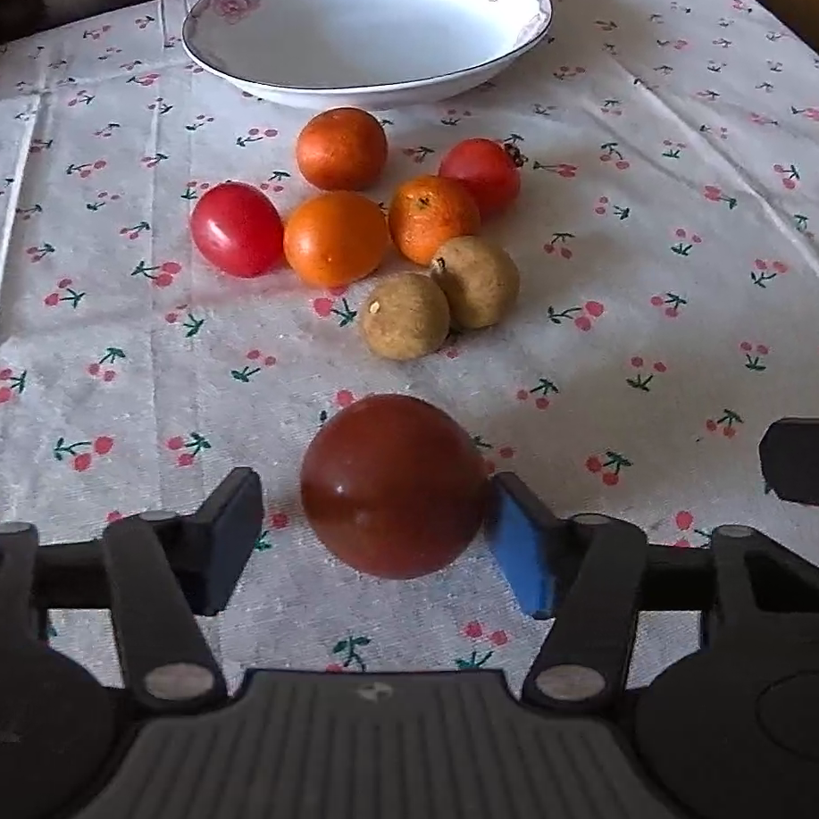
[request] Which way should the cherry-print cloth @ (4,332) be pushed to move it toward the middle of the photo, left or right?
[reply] right
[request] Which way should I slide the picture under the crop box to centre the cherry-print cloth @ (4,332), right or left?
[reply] right
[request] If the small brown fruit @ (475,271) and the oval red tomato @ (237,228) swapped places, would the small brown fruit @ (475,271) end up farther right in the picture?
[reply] no
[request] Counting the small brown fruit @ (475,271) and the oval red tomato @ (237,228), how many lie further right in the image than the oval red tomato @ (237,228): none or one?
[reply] one
